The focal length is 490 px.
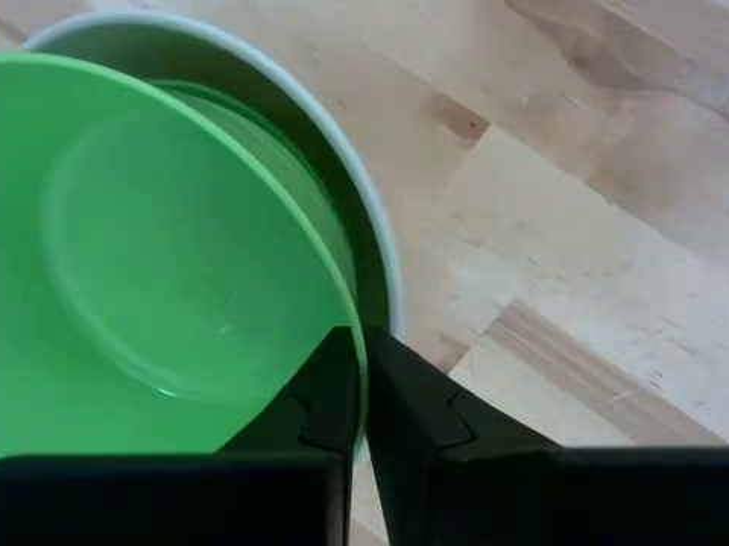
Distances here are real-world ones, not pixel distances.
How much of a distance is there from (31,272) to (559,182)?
6.67 inches

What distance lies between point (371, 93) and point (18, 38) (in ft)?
0.525

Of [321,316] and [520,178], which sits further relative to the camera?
[520,178]

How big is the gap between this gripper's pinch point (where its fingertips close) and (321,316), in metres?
0.033

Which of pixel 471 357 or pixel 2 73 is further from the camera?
pixel 471 357

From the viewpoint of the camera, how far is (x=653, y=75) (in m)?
0.155

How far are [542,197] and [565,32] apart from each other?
2.00 inches

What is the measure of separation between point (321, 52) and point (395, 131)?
3.9 centimetres

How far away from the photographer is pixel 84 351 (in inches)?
5.94

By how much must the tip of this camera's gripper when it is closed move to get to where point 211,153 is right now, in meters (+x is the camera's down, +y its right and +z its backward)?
(-0.049, -0.041, -0.018)

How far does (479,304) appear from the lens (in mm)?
188

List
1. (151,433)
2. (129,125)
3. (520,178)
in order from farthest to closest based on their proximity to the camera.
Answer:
(520,178), (151,433), (129,125)

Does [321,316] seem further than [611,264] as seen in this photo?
No

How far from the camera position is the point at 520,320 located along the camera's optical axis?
7.32 inches

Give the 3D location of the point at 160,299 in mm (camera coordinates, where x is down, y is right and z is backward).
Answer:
(8, -64, -151)

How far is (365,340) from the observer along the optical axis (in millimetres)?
97

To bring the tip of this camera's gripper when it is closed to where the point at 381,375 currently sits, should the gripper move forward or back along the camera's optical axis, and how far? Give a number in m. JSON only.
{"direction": "back", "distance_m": 0.025}

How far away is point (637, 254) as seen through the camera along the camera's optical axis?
6.70 inches

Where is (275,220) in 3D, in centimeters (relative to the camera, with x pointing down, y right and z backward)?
(-1.4, -2.4, -13.3)

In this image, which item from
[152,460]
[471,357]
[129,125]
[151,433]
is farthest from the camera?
[471,357]

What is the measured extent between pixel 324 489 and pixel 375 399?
5.7cm

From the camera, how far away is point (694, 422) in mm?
182

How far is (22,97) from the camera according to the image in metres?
0.106

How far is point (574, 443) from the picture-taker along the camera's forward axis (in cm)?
19.5

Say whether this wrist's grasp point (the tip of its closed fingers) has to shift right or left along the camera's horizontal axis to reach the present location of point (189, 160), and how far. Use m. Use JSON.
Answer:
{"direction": "left", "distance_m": 0.048}

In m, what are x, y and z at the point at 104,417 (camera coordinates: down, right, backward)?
(0.044, -0.079, -0.144)
